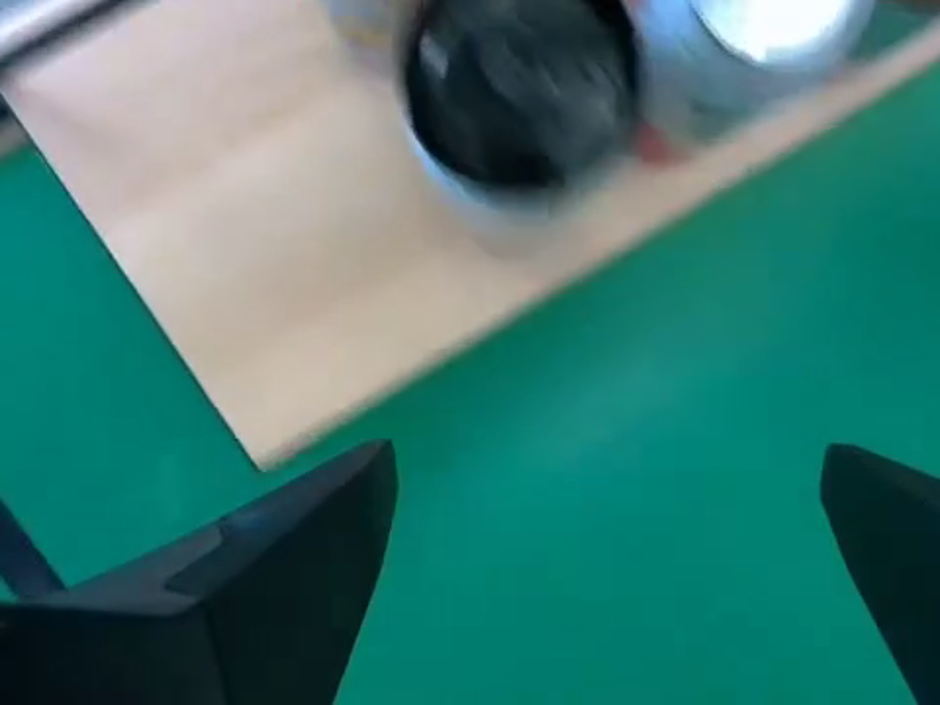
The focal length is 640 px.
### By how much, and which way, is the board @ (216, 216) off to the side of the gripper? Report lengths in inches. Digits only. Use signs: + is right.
-6

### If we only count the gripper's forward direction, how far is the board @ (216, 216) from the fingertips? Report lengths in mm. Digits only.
189

